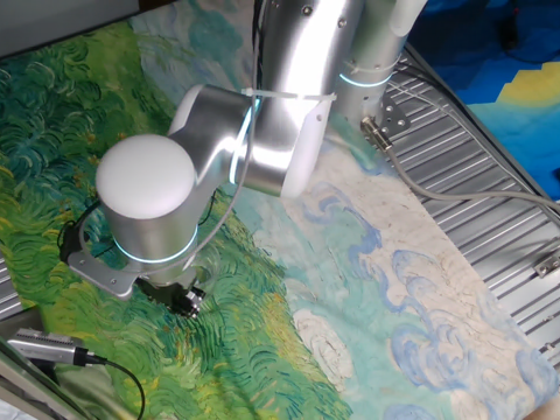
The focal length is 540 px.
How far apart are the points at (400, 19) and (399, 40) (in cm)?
7.4
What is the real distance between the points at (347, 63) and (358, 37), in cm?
6.9
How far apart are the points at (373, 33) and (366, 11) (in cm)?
4.2
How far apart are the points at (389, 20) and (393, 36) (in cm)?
4.6
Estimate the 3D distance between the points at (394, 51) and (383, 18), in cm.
10.0
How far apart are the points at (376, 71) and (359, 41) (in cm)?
8.0
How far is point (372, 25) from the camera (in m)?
0.957
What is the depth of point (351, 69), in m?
1.057
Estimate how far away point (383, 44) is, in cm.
98.4
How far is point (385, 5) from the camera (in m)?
0.903
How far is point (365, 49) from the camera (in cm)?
100.3
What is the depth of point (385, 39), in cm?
97.2
